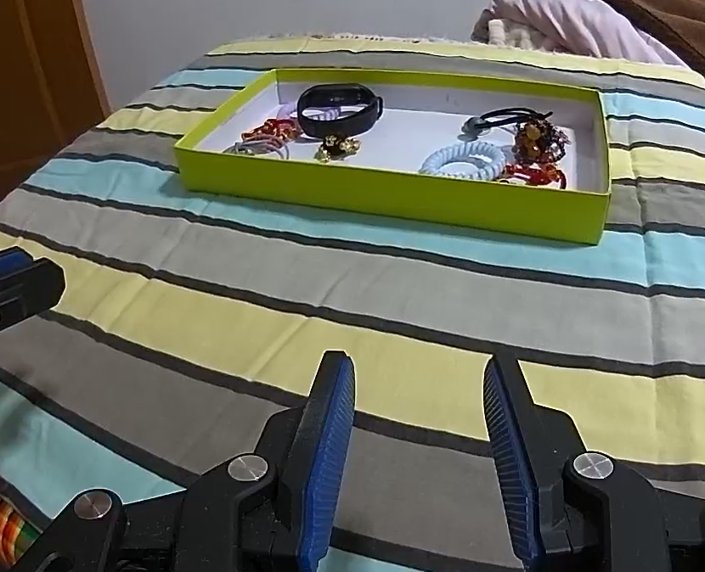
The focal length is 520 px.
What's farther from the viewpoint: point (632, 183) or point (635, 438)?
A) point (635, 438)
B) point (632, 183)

B

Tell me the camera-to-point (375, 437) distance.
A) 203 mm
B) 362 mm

A

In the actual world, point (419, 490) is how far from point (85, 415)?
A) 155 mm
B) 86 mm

A

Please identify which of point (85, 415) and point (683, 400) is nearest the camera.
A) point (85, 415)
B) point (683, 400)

B

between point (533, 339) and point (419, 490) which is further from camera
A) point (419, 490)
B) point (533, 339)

B

